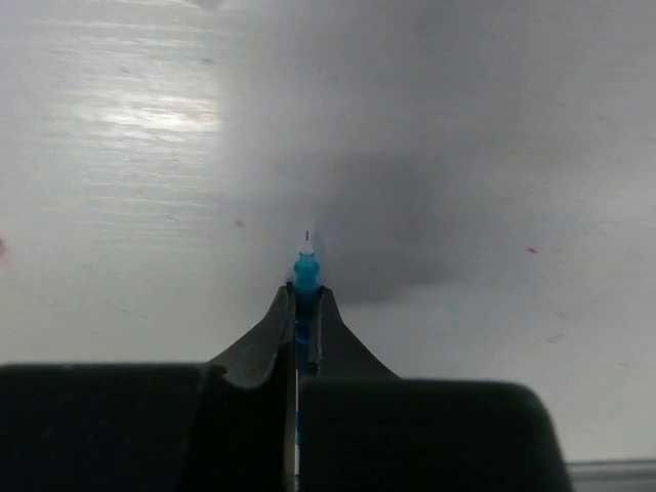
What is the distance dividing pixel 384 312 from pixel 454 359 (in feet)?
0.159

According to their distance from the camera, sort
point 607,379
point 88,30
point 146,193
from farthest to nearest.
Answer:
point 607,379 > point 146,193 > point 88,30

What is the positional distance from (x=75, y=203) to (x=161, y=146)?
0.118 ft

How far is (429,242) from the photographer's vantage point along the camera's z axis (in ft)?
0.487

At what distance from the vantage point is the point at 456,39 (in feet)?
0.365

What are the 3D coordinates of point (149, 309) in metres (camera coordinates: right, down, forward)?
(-0.069, 0.023, 0.154)

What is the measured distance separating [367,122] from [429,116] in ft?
0.064

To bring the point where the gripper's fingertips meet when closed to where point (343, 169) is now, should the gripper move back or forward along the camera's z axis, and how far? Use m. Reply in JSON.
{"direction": "back", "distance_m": 0.020}

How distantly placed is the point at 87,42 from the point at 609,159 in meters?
0.164

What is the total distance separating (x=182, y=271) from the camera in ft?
0.478

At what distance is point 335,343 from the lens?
9.1 cm

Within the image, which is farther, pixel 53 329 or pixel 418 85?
pixel 53 329

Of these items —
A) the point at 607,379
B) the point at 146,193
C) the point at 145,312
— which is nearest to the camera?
the point at 146,193

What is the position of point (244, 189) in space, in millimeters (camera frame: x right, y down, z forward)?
(-27, -19, 130)

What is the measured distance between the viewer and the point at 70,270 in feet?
0.464

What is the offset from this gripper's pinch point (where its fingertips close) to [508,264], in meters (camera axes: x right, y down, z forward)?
(0.078, -0.011, 0.008)

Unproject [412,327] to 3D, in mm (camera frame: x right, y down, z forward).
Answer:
(37, 34, 172)

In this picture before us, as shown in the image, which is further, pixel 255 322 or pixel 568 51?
pixel 255 322

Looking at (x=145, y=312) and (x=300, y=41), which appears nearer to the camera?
(x=300, y=41)

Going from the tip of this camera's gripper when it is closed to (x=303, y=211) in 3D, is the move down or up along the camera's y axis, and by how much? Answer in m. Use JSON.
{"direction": "up", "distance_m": 0.030}

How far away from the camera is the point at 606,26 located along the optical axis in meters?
0.113

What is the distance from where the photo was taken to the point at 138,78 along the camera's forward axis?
110mm

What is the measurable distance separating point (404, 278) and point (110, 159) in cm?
11.0

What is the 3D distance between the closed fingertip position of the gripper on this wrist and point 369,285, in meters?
0.024

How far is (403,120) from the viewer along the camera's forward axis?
4.82 inches

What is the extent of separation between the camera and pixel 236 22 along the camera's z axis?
104mm

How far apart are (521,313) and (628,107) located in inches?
3.46
